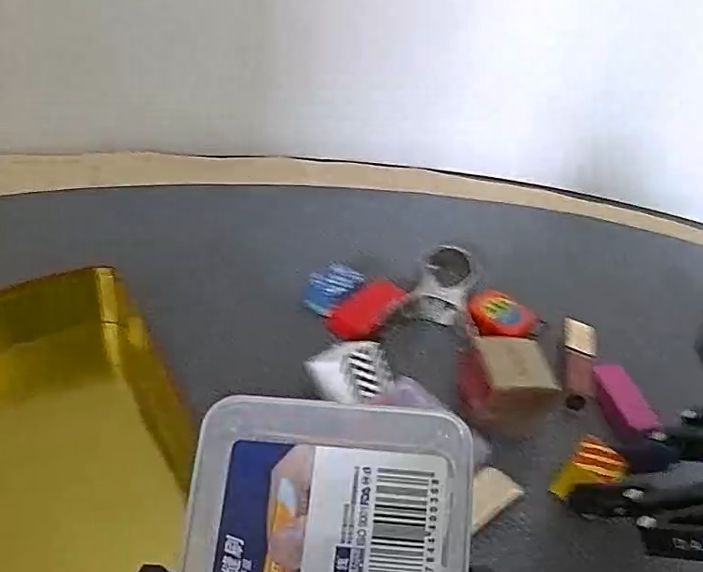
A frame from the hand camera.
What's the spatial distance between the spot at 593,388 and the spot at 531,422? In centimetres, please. Roughly 7.6 centimetres
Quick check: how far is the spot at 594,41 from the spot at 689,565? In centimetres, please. Roughly 54.8 centimetres
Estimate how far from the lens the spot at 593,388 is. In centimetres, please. Roughly 38.2 centimetres
